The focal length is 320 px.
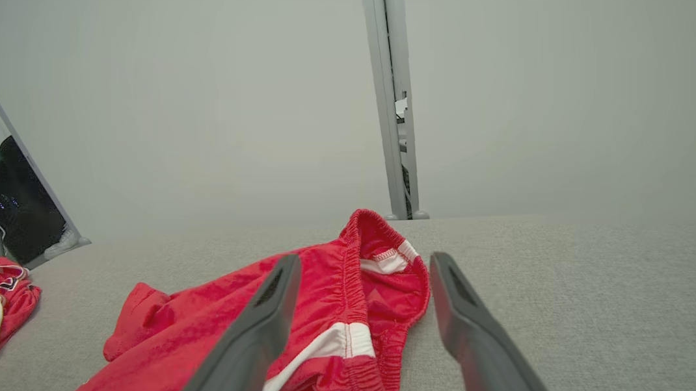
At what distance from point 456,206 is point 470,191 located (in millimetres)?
47

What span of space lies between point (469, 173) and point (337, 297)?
535 mm

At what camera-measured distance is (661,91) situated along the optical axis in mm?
541

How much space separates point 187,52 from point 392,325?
0.71 m

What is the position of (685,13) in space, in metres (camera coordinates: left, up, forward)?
(-0.536, 0.294, 0.493)

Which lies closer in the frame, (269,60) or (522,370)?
(522,370)

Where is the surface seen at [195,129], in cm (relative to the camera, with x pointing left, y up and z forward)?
(34.8, 14.8, 76.6)

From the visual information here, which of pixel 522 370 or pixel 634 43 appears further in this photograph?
pixel 634 43

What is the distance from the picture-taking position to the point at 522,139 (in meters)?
0.63

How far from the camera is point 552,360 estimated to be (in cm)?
20.1

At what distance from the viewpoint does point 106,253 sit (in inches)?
20.84

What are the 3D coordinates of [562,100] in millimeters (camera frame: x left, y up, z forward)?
(-393, 174, 589)

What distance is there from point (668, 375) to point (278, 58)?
0.71m

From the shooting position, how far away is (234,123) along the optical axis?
74.1 centimetres

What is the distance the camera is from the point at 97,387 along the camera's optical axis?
20.1 cm

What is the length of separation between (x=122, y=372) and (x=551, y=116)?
71.9cm

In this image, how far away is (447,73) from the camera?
2.044 feet

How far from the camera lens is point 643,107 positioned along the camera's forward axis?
1.827 feet

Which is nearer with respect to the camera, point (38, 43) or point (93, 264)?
point (93, 264)

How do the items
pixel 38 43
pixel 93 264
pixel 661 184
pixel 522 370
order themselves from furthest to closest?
1. pixel 38 43
2. pixel 661 184
3. pixel 93 264
4. pixel 522 370

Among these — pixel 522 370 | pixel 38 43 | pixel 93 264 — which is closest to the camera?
pixel 522 370

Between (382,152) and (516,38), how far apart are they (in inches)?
12.21

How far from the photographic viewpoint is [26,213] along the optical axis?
4.648ft
